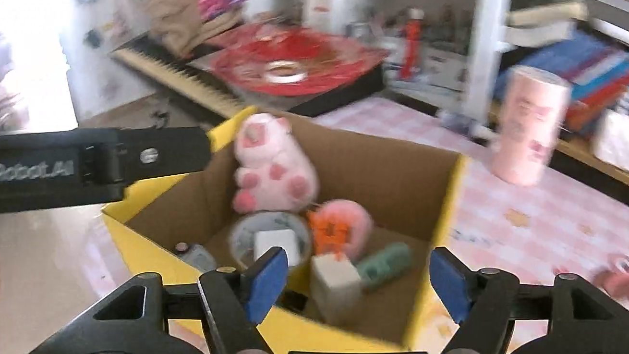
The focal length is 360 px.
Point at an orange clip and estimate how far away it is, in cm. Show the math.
Location: (340, 222)
Edge pixels: (312, 233), (350, 233)
Size in the image = 350 - 312 = 38 px
Real size ≈ 3.4 cm
Distance = focal length * real size / size in the image = 360 * 3.4 / 38 = 32.2 cm
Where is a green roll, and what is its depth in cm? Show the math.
Location: (386, 262)
Edge pixels: (377, 250), (392, 280)
Size in the image = sqrt((392 - 377)^2 + (280 - 250)^2) = 34 px
Real size ≈ 3.5 cm
Distance = focal length * real size / size in the image = 360 * 3.5 / 34 = 37.1 cm
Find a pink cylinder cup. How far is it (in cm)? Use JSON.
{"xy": [532, 123], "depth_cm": 45.6}
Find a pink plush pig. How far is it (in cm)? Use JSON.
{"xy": [273, 166], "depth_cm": 34.8}
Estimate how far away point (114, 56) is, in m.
1.009
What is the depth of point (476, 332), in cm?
6.4
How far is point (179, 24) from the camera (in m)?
0.919
